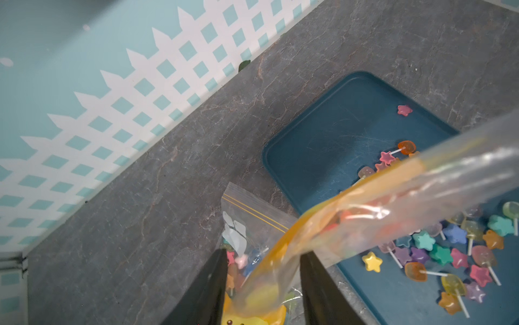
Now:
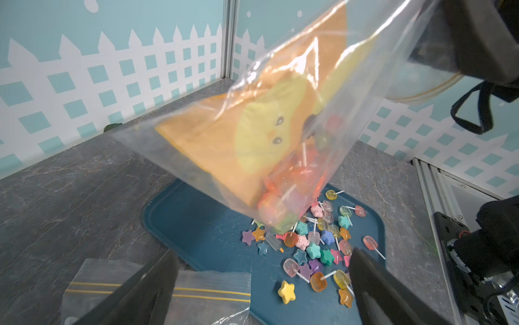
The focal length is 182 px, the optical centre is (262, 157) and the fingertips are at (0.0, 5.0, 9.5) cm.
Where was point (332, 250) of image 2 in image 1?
[455, 250]
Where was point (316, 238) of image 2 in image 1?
[435, 229]
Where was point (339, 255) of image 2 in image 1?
[464, 260]
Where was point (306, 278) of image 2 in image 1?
[399, 261]
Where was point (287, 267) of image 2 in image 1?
[381, 242]
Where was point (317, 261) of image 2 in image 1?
[424, 252]
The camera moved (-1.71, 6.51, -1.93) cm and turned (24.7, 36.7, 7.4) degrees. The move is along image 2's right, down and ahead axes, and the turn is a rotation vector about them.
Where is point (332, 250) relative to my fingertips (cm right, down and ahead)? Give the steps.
In image 1: (455, 250)
Lens distortion: small
With the camera's turn undone = (455, 250) rotated by (-24.7, -36.7, -7.4) degrees = (327, 297)
Parallax in y = 297 − 250 = 47 px
Pixels from centre = 297 − 157 = 140 px
Depth = (focal length × move down − pixels from centre × move ahead) ÷ parallax = (182 × 6.51 − 140 × (-1.93)) ÷ 47 = (1184.82 − (-270.2)) ÷ 47 = 1455.02 ÷ 47 = 31.0 cm
Right of the camera ≈ 11.9 cm
Down from the camera ≈ 14.8 cm
From the fingertips = (right, down, depth) − fingertips = (11.9, 14.8, 31.0) − (0.0, 5.0, 9.5) = (11.9, 9.8, 21.5) cm
If I closed now, would that point be between the fingertips? no
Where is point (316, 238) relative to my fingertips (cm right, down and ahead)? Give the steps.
In image 1: (435, 229)
Lens distortion: small
With the camera's turn undone = (435, 229) rotated by (-24.7, -36.7, -7.4) degrees = (310, 283)
Parallax in y = 283 − 238 = 45 px
Pixels from centre = 283 − 157 = 126 px
Depth = (focal length × move down − pixels from centre × move ahead) ÷ parallax = (182 × 6.51 − 126 × (-1.93)) ÷ 45 = (1184.82 − (-243.18)) ÷ 45 = 1428 ÷ 45 = 31.7 cm
Right of the camera ≈ 9.5 cm
Down from the camera ≈ 13.1 cm
From the fingertips = (right, down, depth) − fingertips = (9.5, 13.1, 31.7) − (0.0, 5.0, 9.5) = (9.5, 8.1, 22.2) cm
If I closed now, would that point be between the fingertips? no
